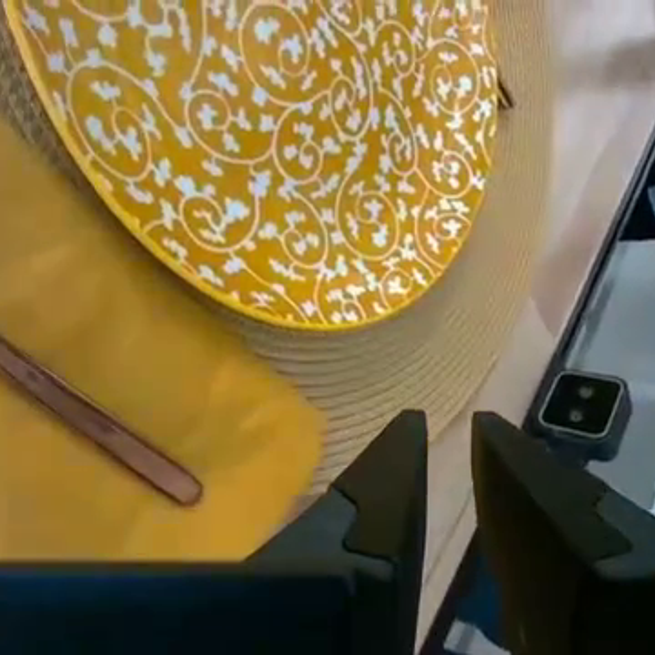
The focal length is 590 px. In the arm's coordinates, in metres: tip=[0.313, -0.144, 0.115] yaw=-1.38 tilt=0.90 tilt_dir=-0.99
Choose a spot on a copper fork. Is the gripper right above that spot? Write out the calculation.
Copper fork: pixel (73, 404)
Going straight down, the gripper lands at: (155, 385)
Offset right in the picture: about -0.023 m
Offset up in the picture: about -0.003 m
Picture right, in the arm's axes = (cos(yaw), sin(yaw)) = (cos(-1.38), sin(-1.38)) = (0.190, -0.982)
Picture up, in the arm's axes = (-sin(yaw), cos(yaw)) = (0.982, 0.190)
Move = offset right * picture right + offset up * picture up = -0.023 * (0.190, -0.982) + (-0.003) * (0.982, 0.190) = (-0.007, 0.022) m
New position = tip + move = (0.313, -0.144) + (-0.007, 0.022) = (0.306, -0.122) m
Length of the move = sqrt((-0.007)^2 + 0.022^2) = 0.023 m
Lined up (within 0.02 m)? 0.023 >= 0.02, so no
